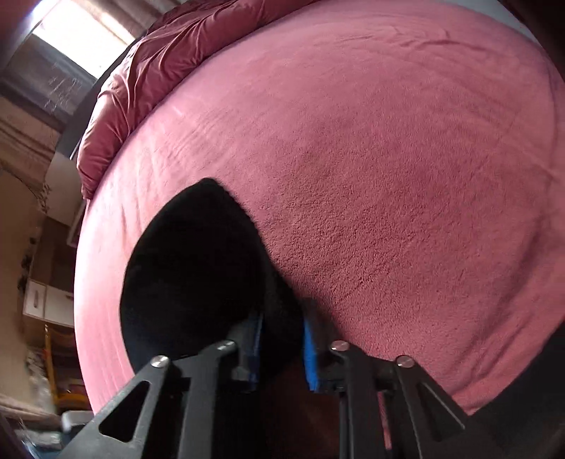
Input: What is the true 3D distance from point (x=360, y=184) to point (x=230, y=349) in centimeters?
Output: 13.1
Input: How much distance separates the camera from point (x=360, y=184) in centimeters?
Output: 14.2
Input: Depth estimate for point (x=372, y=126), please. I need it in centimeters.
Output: 15.2
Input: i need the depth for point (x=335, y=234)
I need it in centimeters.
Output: 14.0
